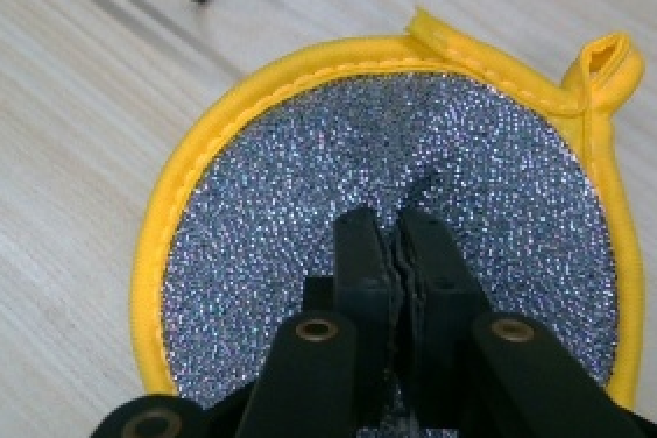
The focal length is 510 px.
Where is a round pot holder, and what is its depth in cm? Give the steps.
Position in the image: (390, 124)
Edges: (150, 207), (628, 210)
Span in the image = sqrt((628 - 150)**2 + (210 - 207)**2) = 478 px
Physical span ~ 11.9 cm
Distance from the camera = focal length * physical span / span in the image = 510 * 11.9 / 478 = 12.7 cm
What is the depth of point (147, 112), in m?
0.17
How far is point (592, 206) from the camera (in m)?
0.12
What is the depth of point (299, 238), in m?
0.12
